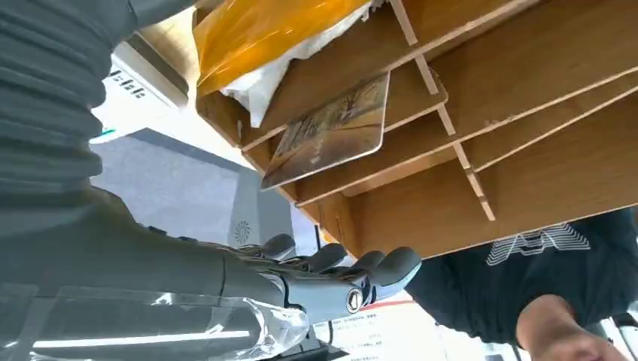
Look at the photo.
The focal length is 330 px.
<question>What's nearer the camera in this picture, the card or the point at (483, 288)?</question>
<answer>card</answer>
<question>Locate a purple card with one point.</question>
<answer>Purple card not found.</answer>
